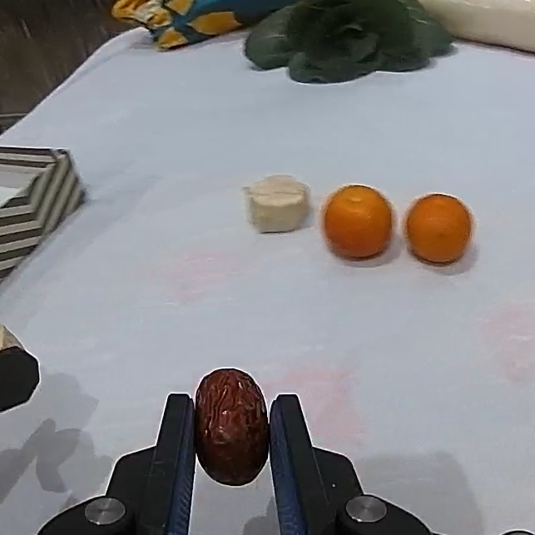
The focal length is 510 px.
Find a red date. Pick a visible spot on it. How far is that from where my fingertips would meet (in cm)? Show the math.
Where the fingertips would meet: pixel (226, 422), depth: about 12.9 cm
Red date: pixel (229, 437), depth: about 11.2 cm
Ahead = object depth - fingertip depth = 11.2 - 12.9 = -1.7 cm
Right of the fingertips: about 0.1 cm
Down from the fingertips: about -0.1 cm
Straight-line distance = sqrt(ahead^2 + right^2 + down^2) = sqrt((-1.7)^2 + 0.1^2 + (-0.1)^2) = 1.7 cm
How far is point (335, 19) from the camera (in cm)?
37.5
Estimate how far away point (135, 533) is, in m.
0.07
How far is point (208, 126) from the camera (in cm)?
36.3
